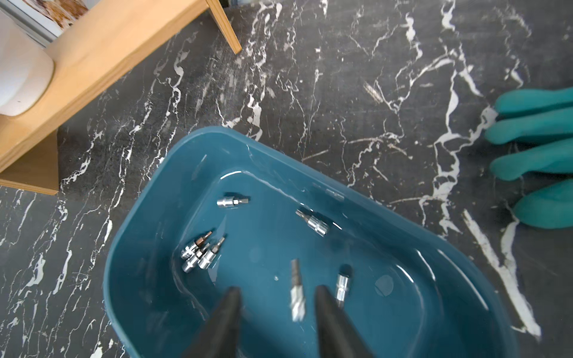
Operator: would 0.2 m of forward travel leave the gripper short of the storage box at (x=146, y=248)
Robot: No.
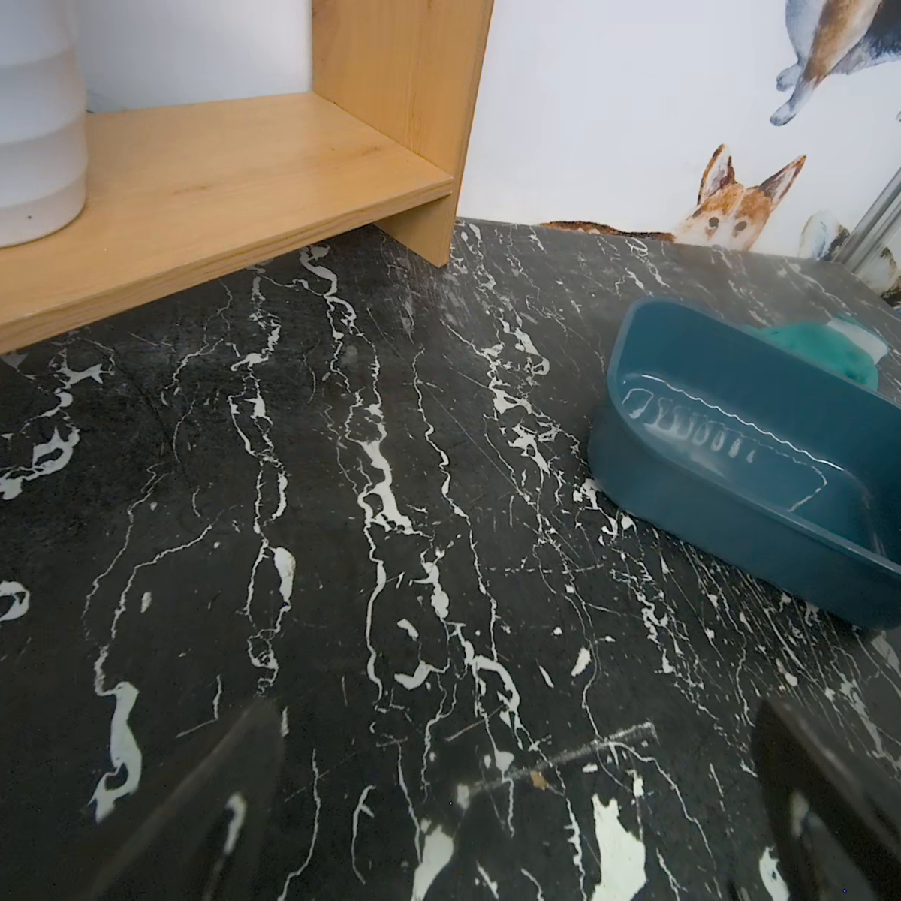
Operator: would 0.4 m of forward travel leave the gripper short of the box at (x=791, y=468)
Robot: No.
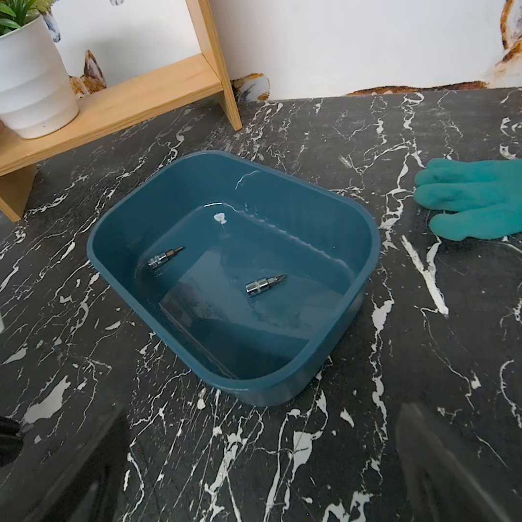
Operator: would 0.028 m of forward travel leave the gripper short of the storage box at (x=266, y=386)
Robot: Yes.
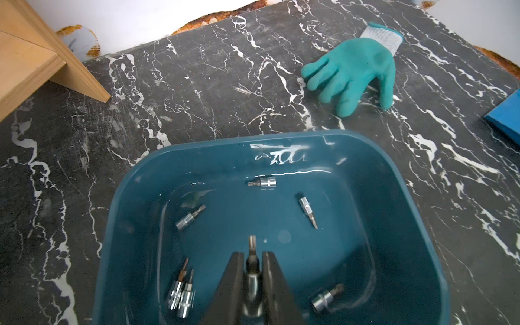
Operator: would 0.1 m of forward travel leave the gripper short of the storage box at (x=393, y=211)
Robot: No.
